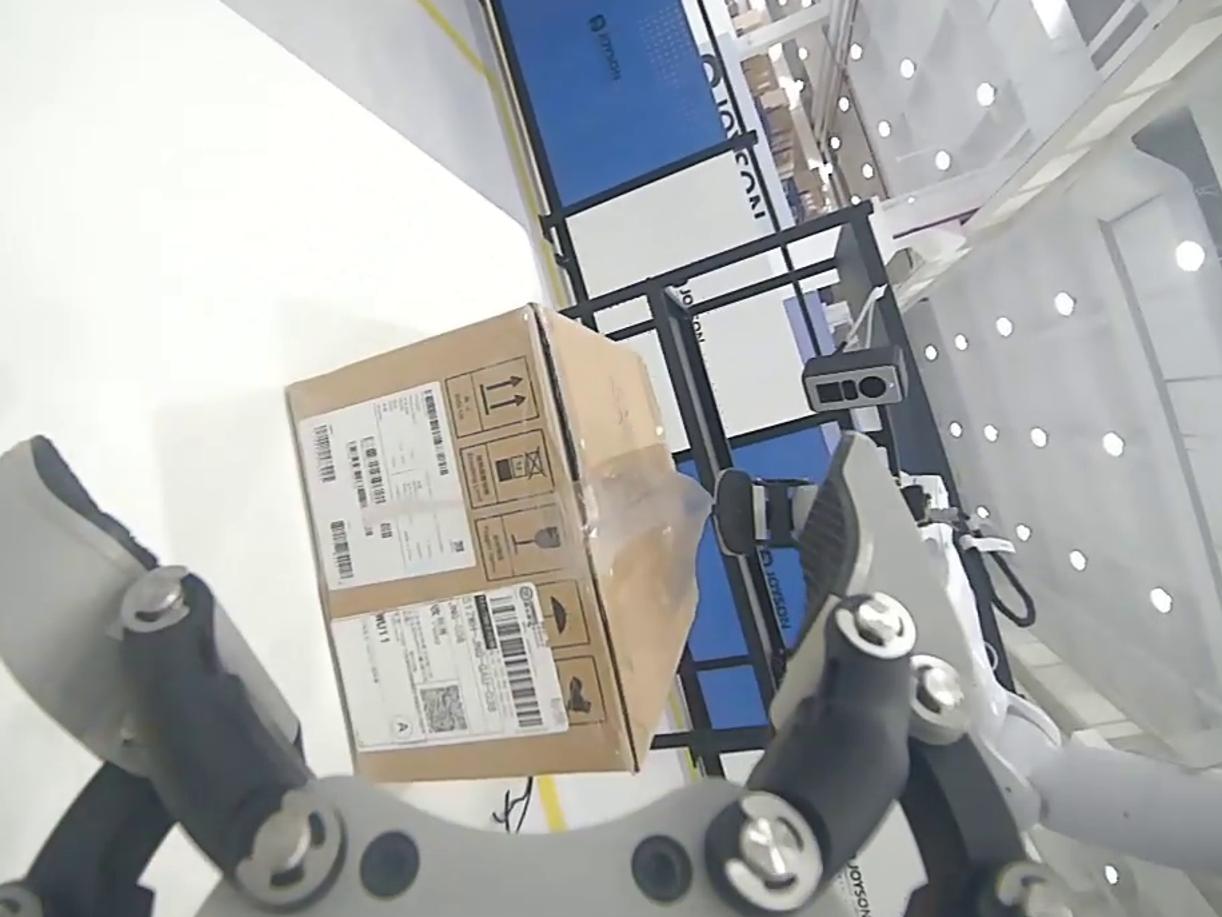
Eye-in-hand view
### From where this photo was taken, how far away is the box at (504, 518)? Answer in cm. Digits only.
33.0

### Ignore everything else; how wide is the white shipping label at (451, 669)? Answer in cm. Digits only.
7.5

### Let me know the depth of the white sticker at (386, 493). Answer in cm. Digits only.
35.5

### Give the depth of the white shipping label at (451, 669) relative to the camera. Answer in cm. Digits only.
33.7

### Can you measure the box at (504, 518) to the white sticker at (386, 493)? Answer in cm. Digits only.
7.2

